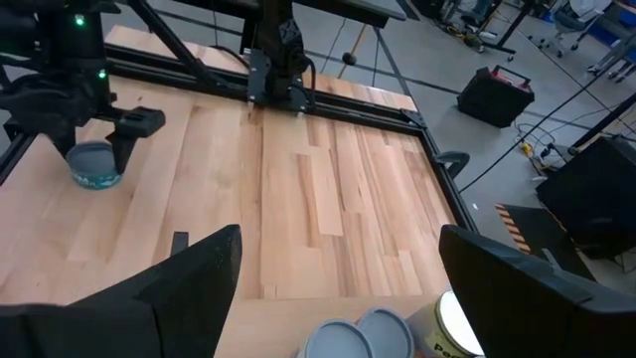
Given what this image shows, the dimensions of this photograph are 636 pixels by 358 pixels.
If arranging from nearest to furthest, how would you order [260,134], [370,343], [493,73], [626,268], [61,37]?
[370,343] < [61,37] < [260,134] < [626,268] < [493,73]

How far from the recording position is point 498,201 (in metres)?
2.35

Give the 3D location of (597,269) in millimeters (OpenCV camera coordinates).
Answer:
(1891, 587, 2125)

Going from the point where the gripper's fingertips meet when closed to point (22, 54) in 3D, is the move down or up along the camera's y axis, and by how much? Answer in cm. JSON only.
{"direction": "up", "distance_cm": 14.9}

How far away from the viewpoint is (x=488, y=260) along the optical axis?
8.2cm

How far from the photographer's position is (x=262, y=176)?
0.56 metres

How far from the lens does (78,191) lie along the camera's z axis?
43.6 centimetres

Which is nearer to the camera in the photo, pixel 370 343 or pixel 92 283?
pixel 370 343

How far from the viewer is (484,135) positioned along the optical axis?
9.756ft

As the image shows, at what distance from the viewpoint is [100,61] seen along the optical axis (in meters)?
0.37

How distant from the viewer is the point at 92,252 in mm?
392

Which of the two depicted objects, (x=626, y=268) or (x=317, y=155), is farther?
(x=626, y=268)

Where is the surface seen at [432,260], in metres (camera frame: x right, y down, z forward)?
(0.207, 0.137, 0.562)

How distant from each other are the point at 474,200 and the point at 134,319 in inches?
98.23

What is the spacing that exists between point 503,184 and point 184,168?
8.592 ft

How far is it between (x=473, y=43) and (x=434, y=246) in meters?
5.04

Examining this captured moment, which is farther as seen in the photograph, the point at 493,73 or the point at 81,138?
the point at 493,73

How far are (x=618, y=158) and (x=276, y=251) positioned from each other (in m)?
2.54

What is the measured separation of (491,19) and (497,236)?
13.513 ft

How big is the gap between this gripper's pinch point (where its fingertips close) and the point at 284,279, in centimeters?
36.6

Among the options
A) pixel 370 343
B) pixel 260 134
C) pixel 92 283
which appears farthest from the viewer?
pixel 260 134

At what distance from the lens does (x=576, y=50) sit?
219.25 inches

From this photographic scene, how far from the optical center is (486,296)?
0.273 ft

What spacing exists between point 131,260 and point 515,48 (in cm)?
622.7

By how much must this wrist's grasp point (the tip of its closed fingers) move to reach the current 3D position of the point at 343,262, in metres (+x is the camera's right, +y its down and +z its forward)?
(0.034, 0.106, 0.393)

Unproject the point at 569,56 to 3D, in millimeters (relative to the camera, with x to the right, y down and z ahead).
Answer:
(4324, -2133, 5387)

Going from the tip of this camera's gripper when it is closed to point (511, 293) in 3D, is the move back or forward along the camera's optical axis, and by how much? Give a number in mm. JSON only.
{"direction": "back", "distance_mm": 35}
